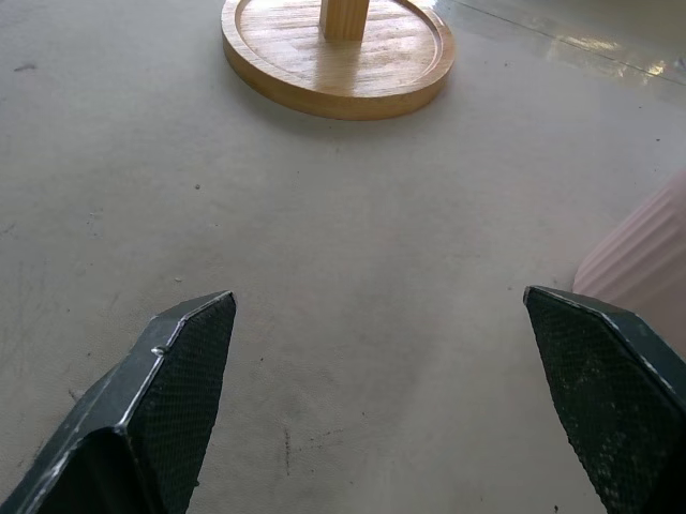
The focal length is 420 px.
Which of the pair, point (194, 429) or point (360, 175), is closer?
point (194, 429)

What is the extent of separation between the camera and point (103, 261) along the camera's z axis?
0.15m

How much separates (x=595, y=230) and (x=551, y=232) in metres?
0.02

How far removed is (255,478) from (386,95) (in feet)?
0.57

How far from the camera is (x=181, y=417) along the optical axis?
0.07 metres

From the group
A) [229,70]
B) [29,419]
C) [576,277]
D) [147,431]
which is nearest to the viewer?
[147,431]

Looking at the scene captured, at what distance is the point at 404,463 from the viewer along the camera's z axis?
12.6cm

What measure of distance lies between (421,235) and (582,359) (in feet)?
0.34

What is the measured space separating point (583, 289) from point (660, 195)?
4.5cm

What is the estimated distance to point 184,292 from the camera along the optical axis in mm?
148

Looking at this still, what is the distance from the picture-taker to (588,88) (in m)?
0.26

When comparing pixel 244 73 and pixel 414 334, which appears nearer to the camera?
pixel 414 334

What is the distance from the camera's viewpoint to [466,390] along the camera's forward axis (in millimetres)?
141

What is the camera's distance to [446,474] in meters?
0.12

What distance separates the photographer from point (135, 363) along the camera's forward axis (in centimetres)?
6.6

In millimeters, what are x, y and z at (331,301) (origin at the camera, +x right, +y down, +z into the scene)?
(-2, 16, 154)

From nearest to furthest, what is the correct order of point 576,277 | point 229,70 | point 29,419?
point 29,419, point 576,277, point 229,70

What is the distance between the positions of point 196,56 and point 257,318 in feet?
0.51

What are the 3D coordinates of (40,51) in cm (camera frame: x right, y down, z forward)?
(-14.8, -10.3, 20.9)

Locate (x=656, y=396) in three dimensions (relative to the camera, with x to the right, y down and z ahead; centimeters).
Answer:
(4.6, 2.0, 6.1)

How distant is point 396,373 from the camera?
0.14 metres

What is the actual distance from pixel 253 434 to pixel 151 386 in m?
0.07
